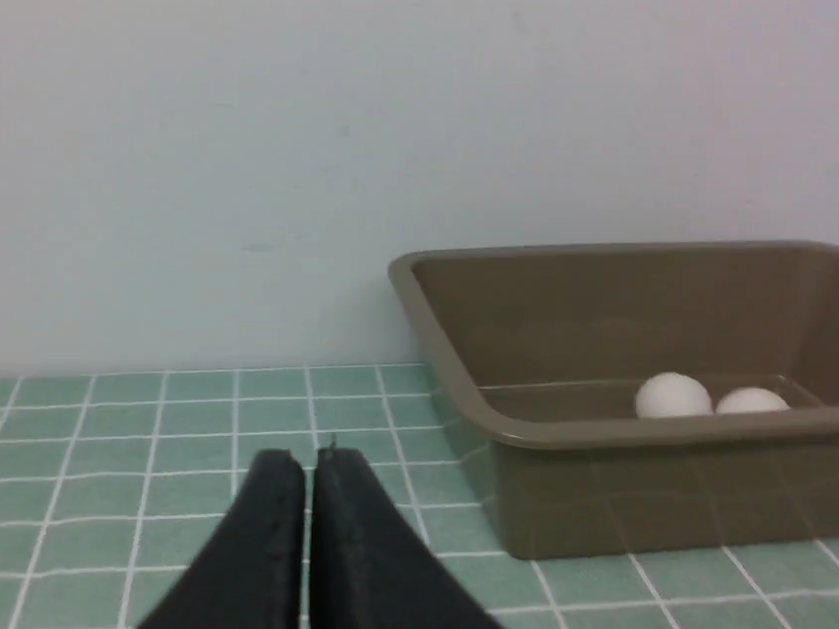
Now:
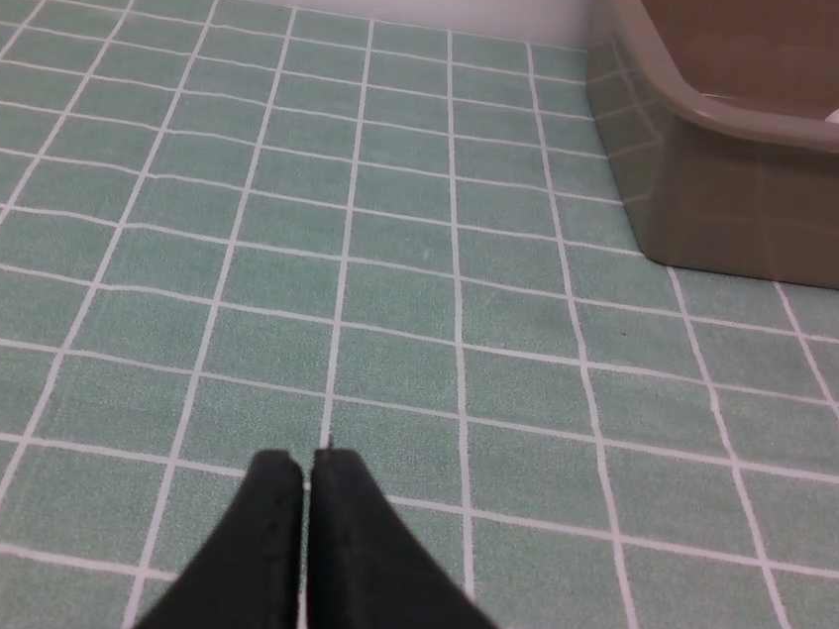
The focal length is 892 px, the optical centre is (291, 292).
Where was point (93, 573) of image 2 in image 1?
out of view
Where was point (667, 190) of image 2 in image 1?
[506, 495]
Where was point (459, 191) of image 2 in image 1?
hidden
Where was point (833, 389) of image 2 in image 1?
out of view
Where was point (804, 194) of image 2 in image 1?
[620, 478]
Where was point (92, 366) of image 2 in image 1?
out of view
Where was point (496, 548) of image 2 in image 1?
out of view
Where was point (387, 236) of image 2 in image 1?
hidden
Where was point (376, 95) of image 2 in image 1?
[246, 442]
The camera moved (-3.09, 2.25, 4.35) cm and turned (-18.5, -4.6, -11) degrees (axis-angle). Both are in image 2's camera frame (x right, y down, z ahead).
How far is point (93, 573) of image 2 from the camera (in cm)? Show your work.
In image 1: out of view, so can't triangulate
Depth ≈ 25.5 cm
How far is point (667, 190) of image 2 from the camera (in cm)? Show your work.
In image 1: (506, 495)
Lens distortion: small
Without the rotation = (506, 495) rotated by (18.5, 4.6, 11) degrees = (561, 250)
Parallax in x = 561 − 667 = -106 px
Pixels from centre = 561 − 291 = 270 px
Depth = (focal length × move right − pixels from centre × move ahead) / parallax = (892 × (-3.09) − 270 × 4.35) / (-106) = (-2756.28 − 1174.5) / (-106) = -3930.78 / (-106) = 37.1 cm
